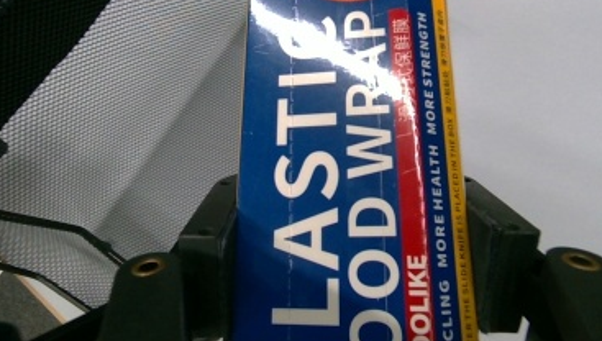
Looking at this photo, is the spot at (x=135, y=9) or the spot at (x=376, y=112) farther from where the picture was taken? The more distant is the spot at (x=135, y=9).
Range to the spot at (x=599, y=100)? About 0.264 meters from the camera.
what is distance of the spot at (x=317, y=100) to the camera Roughly 0.086 meters from the viewpoint.
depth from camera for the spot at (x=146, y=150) Roughly 0.350 meters.
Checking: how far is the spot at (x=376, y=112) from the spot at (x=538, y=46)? Around 0.287 meters.
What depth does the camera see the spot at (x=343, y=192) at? 0.080 meters or so.
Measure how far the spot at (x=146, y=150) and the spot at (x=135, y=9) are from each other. The distance is about 0.183 meters.
